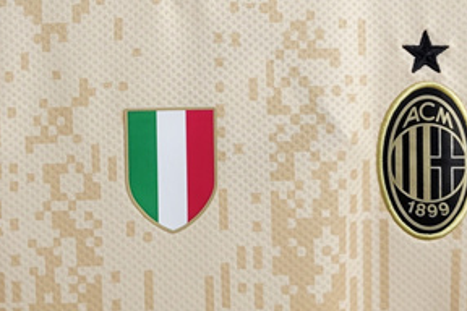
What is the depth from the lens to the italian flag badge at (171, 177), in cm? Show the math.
Opposite edges: (171, 109), (171, 230)
Actual span parallel to the image plane ≈ 6.7 cm
Span in the image = 230 - 109 = 121 px
Focal length ≈ 1300 px
Distance from the camera = focal length × actual span / span in the image = 1300 × 6.7 / 121 = 72.0 cm
